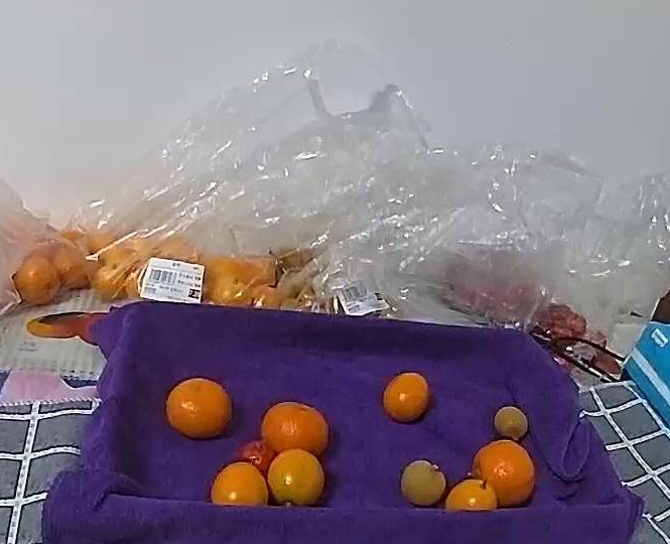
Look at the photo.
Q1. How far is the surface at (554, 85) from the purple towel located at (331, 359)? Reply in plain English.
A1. Looks like 0.388 m.

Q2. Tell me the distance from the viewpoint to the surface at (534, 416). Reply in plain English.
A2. Approximately 0.451 m.

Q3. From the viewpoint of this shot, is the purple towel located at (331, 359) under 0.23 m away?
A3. Nope

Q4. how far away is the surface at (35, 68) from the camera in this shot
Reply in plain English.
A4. Roughly 0.503 m.

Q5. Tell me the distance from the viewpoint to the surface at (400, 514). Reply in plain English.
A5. That's 0.309 m.

